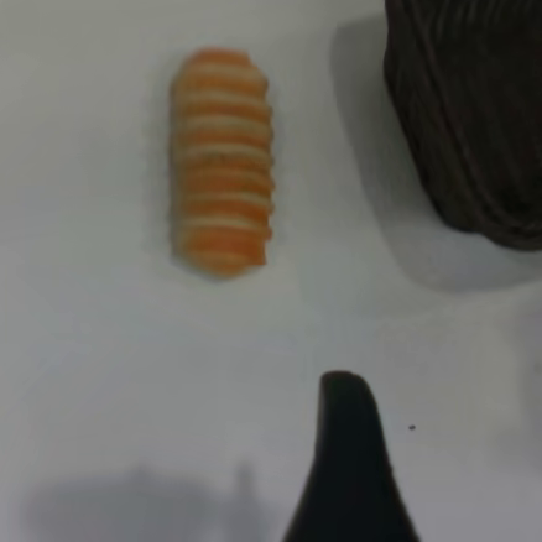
The bread is roughly 6.2 cm across.
The physical length of the bread comes to roughly 14.7 cm.
